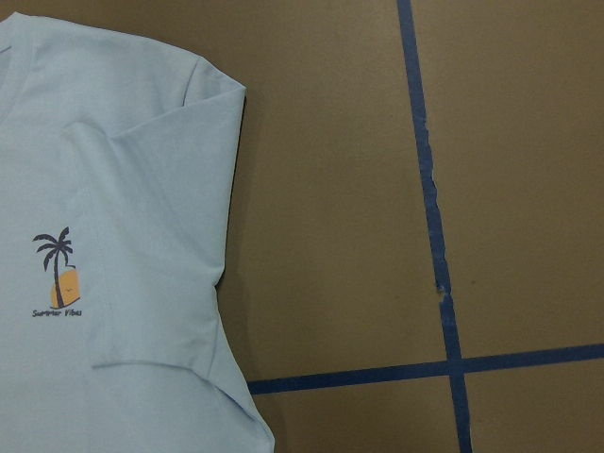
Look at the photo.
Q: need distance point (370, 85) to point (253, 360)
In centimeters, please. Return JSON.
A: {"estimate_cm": 22.0}
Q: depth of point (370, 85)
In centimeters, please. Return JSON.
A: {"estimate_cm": 32.5}
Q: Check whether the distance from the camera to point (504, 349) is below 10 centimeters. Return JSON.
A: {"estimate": false}
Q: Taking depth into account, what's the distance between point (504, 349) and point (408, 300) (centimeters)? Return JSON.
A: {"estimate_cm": 7.3}
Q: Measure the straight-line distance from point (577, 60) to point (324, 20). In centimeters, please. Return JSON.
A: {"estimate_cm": 18.6}
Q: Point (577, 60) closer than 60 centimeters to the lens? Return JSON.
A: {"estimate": true}
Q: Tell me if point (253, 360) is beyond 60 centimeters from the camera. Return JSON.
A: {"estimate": false}
